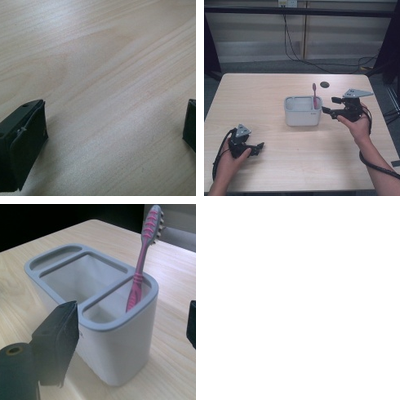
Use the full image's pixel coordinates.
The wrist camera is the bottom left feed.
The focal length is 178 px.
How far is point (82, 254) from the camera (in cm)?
21.0
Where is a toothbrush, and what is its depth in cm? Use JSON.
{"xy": [142, 261], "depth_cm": 15.3}
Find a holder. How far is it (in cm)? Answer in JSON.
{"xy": [116, 339], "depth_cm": 13.3}
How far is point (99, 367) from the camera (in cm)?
18.0
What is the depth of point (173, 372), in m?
0.209
